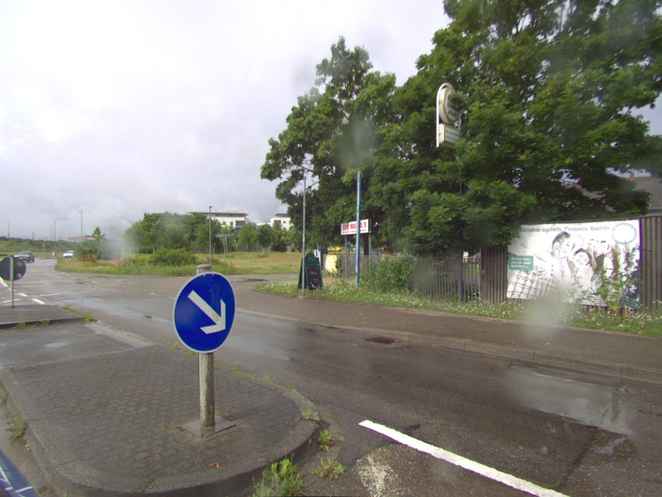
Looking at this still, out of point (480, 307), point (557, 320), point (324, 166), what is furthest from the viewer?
point (324, 166)

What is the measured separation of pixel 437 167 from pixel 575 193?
3691 millimetres

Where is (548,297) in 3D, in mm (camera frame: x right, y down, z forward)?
(4767, 1050, 9203)

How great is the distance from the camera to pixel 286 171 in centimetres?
1911

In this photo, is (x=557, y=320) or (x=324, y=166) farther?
(x=324, y=166)

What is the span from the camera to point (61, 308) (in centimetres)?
1053

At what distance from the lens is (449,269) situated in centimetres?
1149

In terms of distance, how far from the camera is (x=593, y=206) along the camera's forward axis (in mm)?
10406

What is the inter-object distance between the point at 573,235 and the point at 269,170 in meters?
13.5

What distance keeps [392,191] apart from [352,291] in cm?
345

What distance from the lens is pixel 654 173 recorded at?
9.73 m

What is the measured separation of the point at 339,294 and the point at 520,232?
5.05 metres

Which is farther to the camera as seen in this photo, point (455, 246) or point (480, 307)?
point (455, 246)

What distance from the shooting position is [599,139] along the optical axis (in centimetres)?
832

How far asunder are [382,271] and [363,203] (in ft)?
10.9

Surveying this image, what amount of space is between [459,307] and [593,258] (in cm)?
281

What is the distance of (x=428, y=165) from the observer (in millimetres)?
10710

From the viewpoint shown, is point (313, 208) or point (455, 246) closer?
point (455, 246)

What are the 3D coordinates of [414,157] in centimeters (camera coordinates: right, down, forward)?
(230, -242, 1141)

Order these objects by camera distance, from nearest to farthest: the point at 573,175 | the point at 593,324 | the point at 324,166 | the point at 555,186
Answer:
the point at 593,324 < the point at 555,186 < the point at 573,175 < the point at 324,166

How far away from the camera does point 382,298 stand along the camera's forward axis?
11.2m

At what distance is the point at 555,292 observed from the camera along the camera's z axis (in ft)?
30.0

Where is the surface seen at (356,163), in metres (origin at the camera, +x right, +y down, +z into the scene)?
(0.95, -3.05, 15.29)
